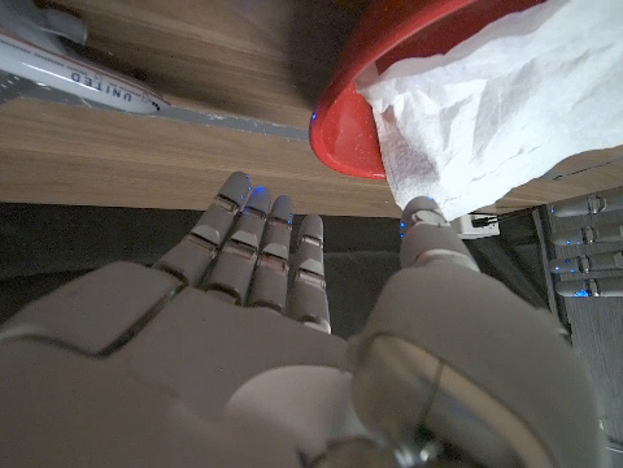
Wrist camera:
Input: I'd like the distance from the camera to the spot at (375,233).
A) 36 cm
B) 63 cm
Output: B
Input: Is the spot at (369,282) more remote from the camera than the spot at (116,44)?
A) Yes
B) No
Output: A
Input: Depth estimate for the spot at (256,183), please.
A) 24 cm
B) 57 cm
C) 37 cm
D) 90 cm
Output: C
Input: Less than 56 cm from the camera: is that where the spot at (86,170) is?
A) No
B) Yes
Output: B
